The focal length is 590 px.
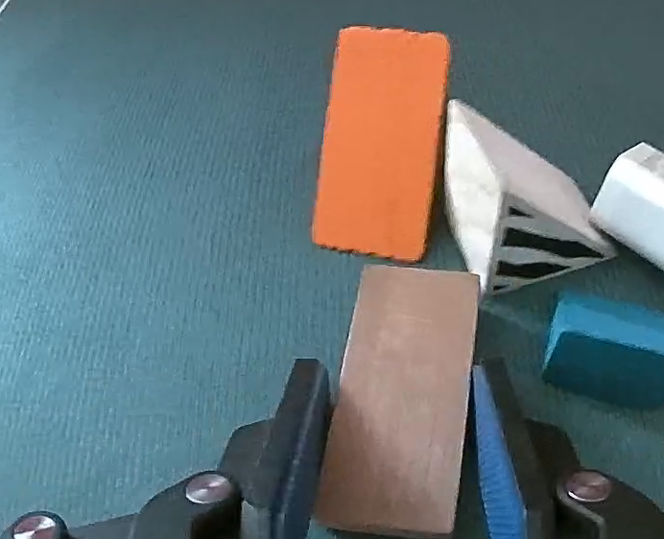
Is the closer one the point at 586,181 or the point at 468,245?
the point at 468,245

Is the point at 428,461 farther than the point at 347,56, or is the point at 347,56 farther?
the point at 347,56

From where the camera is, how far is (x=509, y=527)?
79 mm

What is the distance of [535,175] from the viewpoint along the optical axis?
0.133m

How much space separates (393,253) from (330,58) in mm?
95

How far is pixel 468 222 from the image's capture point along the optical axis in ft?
0.447

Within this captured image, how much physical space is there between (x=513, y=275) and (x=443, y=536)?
6.6cm

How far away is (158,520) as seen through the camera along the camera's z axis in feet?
0.244

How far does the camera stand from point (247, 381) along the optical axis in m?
0.139

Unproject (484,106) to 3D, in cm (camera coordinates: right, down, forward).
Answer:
(5.0, -5.4, 18.6)

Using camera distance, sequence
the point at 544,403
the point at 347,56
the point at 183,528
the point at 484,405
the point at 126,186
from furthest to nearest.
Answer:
1. the point at 126,186
2. the point at 347,56
3. the point at 544,403
4. the point at 484,405
5. the point at 183,528

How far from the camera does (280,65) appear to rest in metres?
0.209

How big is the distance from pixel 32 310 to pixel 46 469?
0.159 feet

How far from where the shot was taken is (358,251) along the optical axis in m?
0.155

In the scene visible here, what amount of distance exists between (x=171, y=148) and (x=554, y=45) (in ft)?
0.481

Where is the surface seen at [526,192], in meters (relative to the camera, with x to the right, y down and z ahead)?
(0.041, -0.016, 0.120)

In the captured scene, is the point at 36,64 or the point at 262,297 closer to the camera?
the point at 262,297

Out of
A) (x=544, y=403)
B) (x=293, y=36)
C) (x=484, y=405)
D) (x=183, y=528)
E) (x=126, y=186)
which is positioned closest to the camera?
(x=183, y=528)

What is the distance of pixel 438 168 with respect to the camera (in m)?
0.148

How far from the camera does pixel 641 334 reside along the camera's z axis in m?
0.111

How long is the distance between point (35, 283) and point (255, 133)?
0.085 m

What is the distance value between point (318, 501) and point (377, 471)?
0.041 ft

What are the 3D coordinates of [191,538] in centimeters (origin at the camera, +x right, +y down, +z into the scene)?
(-1.9, 3.6, 7.1)
